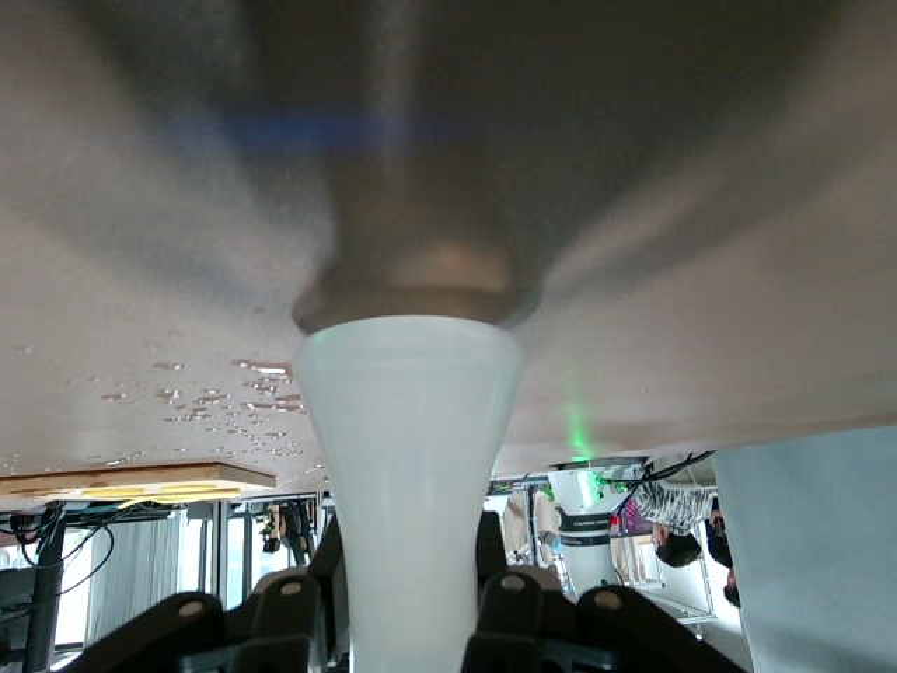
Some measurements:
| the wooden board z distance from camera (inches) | 21.4 |
